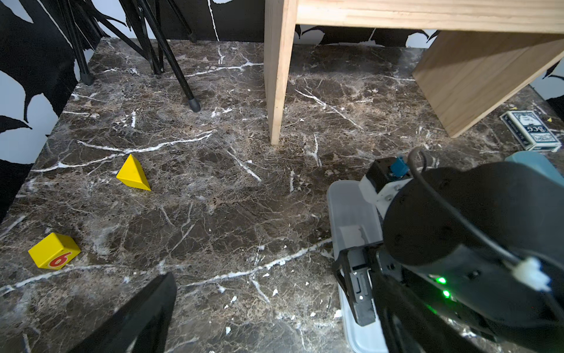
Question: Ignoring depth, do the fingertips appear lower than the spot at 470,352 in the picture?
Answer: no

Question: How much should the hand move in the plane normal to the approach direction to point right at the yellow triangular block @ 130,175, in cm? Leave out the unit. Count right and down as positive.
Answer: -21.7, 5.0

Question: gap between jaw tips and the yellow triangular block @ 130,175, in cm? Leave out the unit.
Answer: 29.7

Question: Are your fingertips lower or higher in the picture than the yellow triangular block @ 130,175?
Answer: lower

